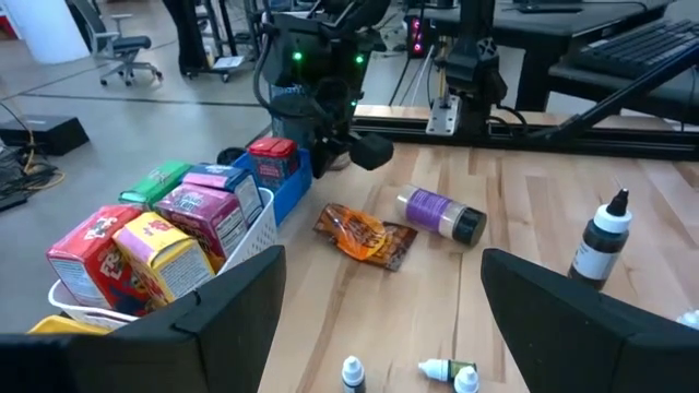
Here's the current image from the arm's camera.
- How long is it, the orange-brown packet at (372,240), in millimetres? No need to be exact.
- The true length of the orange-brown packet at (372,240), not its pixel size, is 117 millimetres.
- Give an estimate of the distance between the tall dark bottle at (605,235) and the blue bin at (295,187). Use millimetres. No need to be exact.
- The straight-line distance between the tall dark bottle at (605,235) and the blue bin at (295,187) is 378 millimetres.
